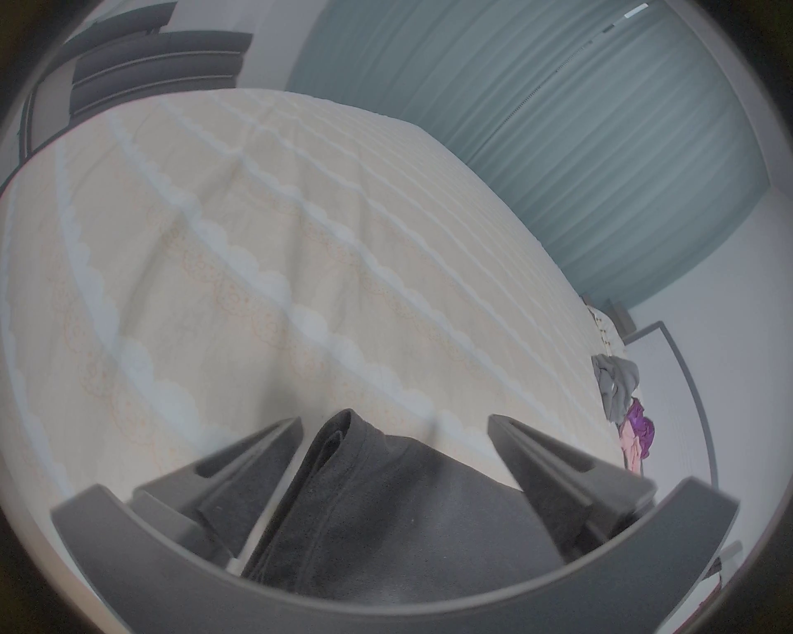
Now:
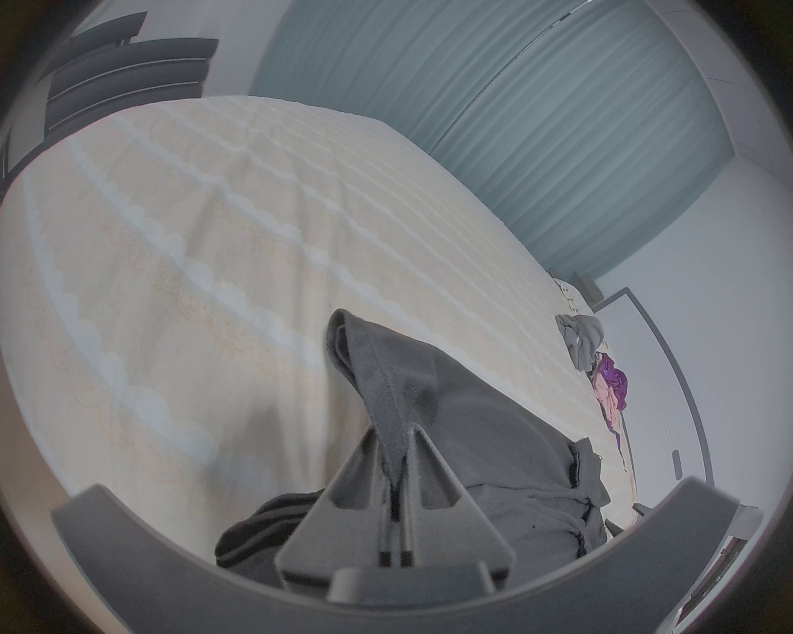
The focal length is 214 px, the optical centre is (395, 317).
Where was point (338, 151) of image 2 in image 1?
[365, 157]
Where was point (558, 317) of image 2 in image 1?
[594, 358]
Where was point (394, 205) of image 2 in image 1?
[429, 230]
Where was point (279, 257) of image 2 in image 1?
[254, 330]
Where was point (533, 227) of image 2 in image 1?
[570, 249]
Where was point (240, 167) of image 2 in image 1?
[228, 178]
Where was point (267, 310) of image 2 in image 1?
[229, 428]
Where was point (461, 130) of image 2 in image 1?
[500, 141]
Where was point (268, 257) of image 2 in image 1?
[236, 332]
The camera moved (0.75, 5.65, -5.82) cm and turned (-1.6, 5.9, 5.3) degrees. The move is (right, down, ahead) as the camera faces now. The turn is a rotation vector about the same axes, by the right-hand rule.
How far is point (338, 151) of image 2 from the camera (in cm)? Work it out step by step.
In image 1: (365, 157)
Lens distortion: too large to triangulate
Depth: about 31.8 cm
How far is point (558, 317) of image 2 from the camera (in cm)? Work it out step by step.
In image 1: (594, 358)
Lens distortion: too large to triangulate
Depth: about 62.0 cm
